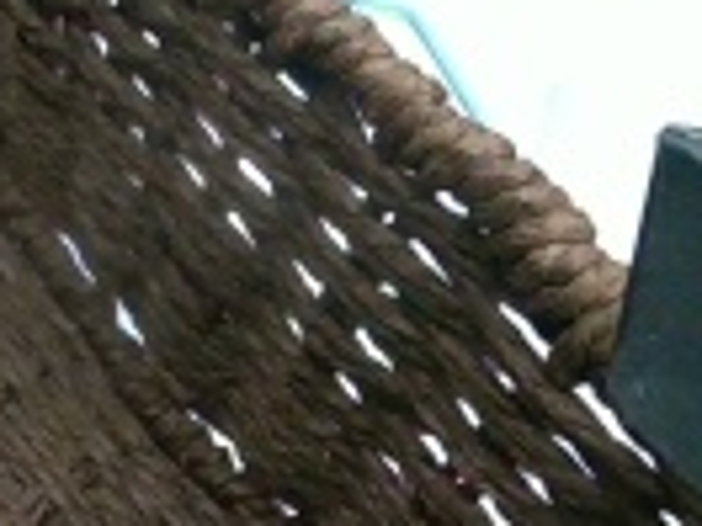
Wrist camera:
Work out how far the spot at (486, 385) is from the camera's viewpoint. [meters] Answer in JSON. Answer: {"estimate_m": 0.152}
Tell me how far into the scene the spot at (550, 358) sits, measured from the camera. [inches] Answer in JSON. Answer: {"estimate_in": 5.4}
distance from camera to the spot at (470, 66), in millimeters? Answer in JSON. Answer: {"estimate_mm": 316}
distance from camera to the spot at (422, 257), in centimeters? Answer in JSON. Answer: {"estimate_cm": 14.9}
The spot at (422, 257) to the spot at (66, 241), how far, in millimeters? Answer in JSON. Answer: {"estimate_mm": 109}
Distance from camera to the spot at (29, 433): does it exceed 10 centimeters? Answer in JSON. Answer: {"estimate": true}
